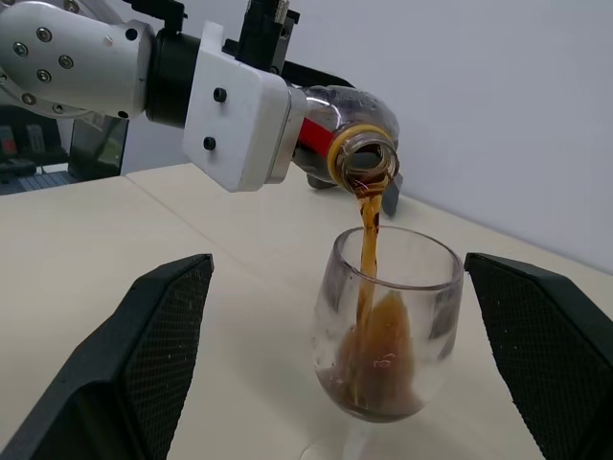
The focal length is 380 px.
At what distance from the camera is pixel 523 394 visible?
78mm

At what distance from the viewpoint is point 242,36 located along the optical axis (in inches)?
6.40

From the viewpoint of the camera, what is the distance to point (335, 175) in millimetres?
164

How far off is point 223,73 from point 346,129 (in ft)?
0.179

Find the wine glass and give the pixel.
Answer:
(387, 325)

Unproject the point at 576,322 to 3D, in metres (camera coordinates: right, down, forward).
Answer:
(0.047, 0.016, 0.066)

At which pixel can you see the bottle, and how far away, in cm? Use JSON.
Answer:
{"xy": [351, 121], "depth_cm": 16.1}

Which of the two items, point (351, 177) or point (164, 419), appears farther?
point (351, 177)

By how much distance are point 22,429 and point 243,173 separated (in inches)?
4.44

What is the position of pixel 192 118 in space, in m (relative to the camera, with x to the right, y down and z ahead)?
(-0.050, -0.049, 0.166)

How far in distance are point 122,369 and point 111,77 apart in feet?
0.533

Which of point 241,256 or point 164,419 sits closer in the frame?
point 164,419

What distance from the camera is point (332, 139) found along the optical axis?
0.524 feet

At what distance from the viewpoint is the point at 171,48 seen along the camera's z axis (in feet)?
0.597

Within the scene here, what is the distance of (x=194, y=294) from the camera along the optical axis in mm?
88

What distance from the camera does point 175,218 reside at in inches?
21.41

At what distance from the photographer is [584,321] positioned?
0.217 ft

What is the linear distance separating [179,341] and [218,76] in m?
0.115

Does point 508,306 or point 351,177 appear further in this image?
point 351,177

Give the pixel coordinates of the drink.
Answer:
(368, 220)
